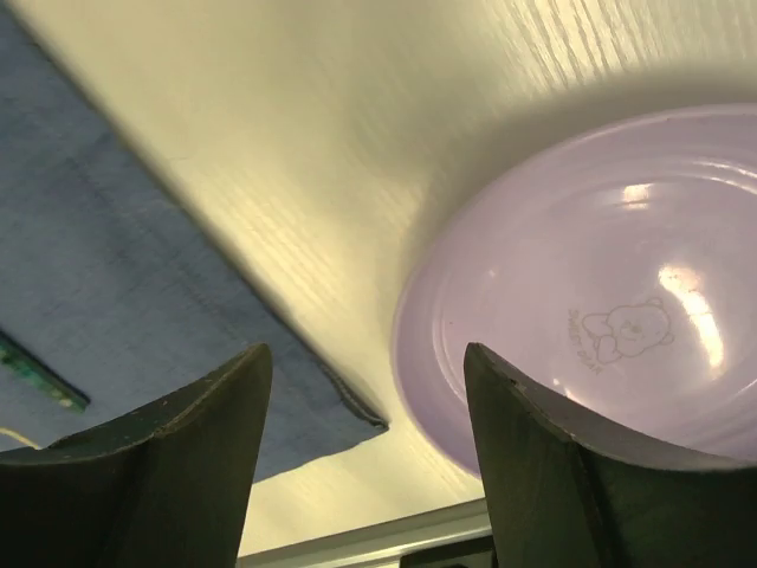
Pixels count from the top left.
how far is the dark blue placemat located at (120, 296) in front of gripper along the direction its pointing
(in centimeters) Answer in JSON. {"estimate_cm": 5.8}
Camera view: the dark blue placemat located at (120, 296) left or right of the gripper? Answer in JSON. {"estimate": "left"}
